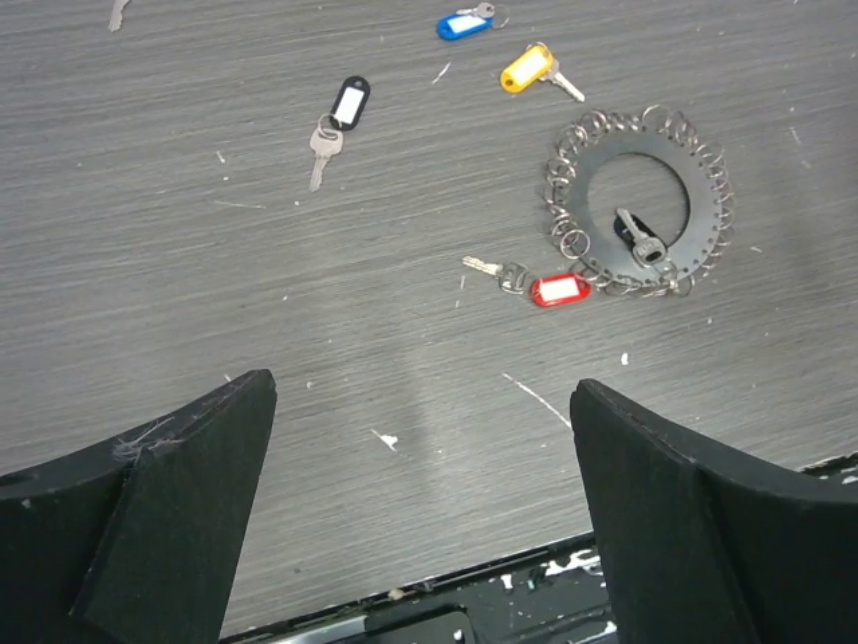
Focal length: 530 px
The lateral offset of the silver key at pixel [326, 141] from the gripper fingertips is 7.8 centimeters to the left.
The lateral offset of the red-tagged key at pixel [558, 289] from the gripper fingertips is 10.0 centimeters to the right.
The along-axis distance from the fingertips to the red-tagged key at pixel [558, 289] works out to 19.4 centimeters.
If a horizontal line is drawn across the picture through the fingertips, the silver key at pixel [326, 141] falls above it.
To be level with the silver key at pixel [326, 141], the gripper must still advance 28.3 centimeters.
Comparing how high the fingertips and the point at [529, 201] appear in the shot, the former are lower.
